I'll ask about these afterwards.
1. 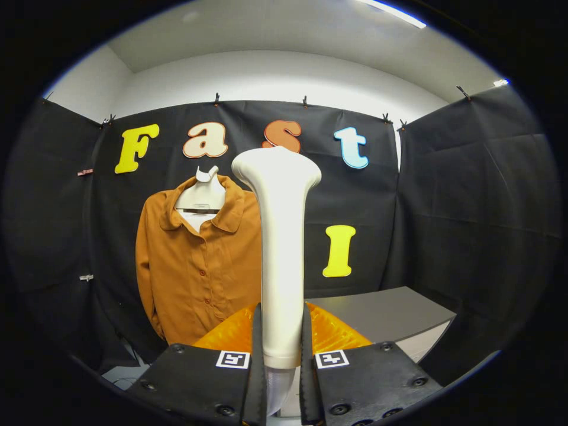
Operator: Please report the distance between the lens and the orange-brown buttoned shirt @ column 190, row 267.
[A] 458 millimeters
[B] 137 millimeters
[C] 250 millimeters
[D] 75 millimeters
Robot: A
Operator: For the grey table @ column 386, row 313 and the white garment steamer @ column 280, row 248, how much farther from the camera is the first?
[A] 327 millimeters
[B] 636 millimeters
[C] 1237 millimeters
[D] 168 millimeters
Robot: A
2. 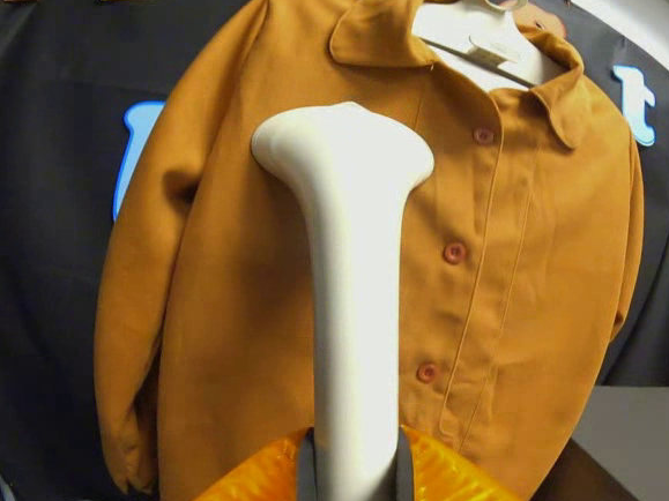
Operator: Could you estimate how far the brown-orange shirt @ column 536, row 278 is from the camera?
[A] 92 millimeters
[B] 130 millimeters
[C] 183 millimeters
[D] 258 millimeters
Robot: D
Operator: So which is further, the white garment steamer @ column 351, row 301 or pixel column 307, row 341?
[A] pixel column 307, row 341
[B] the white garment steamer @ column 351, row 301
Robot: A
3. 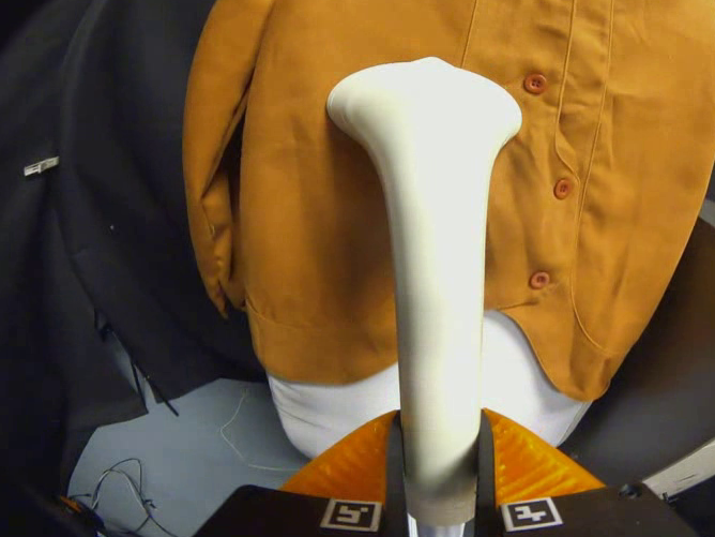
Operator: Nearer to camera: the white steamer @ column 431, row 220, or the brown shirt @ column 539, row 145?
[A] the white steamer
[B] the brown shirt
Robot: A
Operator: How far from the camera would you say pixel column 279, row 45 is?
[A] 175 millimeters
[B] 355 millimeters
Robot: A
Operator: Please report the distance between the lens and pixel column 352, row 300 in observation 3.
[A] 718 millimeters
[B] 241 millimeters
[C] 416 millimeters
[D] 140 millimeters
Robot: B
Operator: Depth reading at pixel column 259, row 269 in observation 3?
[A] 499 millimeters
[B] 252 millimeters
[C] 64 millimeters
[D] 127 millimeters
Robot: B
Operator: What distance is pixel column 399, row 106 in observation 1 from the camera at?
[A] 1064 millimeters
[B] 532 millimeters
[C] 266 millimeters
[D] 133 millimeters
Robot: A
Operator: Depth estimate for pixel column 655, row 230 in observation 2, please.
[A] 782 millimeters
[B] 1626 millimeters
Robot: A
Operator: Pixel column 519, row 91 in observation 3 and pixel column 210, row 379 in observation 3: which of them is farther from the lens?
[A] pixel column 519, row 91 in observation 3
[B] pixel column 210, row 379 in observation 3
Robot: B
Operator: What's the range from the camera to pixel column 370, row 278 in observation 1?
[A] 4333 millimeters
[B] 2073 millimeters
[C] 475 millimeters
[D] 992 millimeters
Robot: D
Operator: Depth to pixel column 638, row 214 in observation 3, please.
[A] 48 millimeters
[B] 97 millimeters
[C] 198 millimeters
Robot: C
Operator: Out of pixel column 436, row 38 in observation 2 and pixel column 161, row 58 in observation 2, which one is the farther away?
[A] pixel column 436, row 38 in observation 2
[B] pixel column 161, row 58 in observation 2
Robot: B
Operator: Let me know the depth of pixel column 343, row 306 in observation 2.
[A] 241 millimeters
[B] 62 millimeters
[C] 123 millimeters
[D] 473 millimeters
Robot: C
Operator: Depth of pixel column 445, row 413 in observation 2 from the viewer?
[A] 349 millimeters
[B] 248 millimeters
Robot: B
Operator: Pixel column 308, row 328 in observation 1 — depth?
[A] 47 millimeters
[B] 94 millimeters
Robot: B
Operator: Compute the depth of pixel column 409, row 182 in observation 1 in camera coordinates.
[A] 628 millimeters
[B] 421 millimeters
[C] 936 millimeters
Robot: C
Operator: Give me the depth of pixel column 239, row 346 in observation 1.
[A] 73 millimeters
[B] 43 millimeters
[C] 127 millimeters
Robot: A
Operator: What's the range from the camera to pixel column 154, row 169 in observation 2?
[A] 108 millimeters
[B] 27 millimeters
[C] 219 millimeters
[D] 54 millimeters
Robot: C
